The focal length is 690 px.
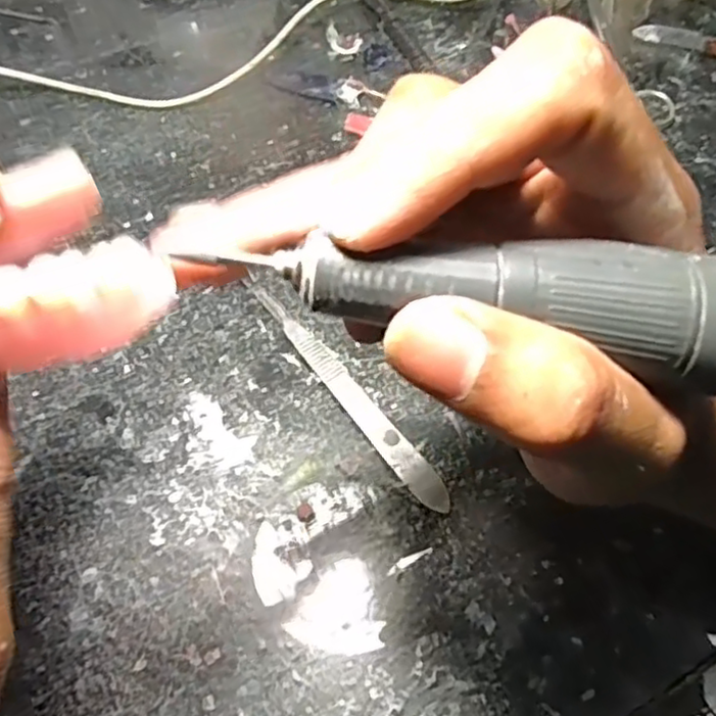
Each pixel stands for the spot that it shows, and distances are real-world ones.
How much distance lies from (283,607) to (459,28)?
34.1 centimetres

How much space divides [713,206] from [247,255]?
0.29 meters

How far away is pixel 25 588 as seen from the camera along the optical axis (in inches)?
9.85

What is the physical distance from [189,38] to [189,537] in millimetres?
299

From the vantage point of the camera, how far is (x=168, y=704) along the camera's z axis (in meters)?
0.23

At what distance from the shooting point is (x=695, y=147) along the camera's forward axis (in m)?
0.35

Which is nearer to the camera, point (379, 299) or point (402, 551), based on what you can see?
point (379, 299)

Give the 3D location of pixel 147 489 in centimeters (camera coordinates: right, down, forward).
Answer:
(-7.8, 4.8, 26.8)

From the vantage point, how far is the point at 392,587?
24.9 centimetres

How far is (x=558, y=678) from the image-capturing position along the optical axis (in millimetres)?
232

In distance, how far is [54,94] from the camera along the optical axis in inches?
14.88

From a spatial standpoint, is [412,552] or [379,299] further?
[412,552]

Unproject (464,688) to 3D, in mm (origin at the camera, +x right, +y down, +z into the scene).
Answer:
(36, 107, 232)

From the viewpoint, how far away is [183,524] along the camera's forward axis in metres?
0.26

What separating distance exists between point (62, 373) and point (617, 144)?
246 mm

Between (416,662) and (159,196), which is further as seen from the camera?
(159,196)

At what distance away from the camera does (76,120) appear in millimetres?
369

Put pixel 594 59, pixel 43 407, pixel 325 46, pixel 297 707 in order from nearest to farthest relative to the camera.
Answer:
pixel 594 59 → pixel 297 707 → pixel 43 407 → pixel 325 46

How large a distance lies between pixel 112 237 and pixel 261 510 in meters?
0.15

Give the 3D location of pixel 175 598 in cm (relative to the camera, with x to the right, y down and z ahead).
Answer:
(-6.2, 8.1, 24.9)

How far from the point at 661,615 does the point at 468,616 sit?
0.07 metres

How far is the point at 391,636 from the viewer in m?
0.24

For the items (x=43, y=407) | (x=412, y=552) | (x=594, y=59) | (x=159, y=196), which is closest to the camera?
(x=594, y=59)
